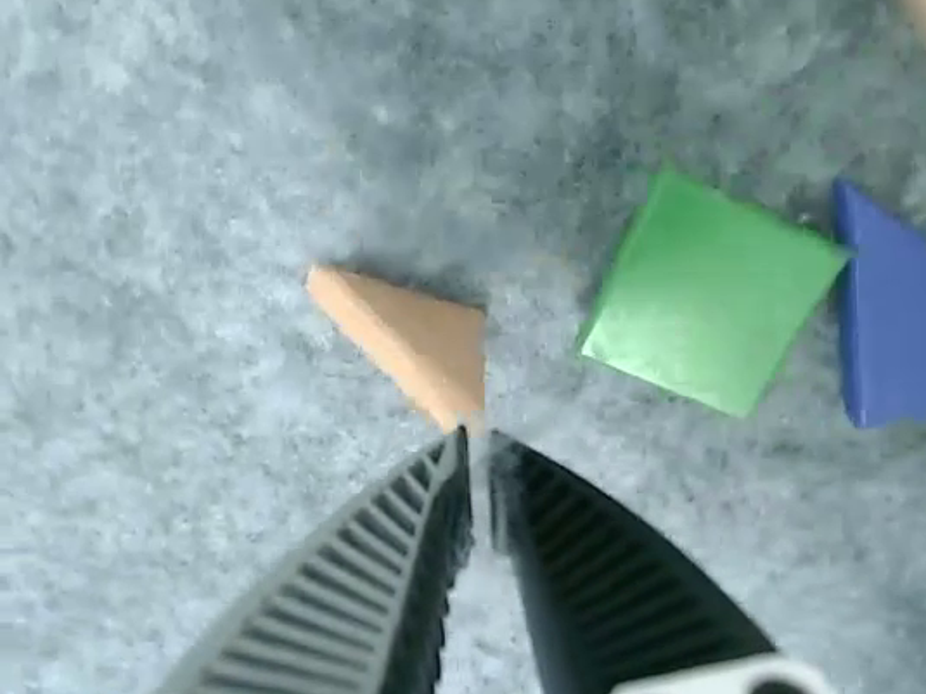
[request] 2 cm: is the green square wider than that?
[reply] yes
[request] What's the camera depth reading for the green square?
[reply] 14.1 cm
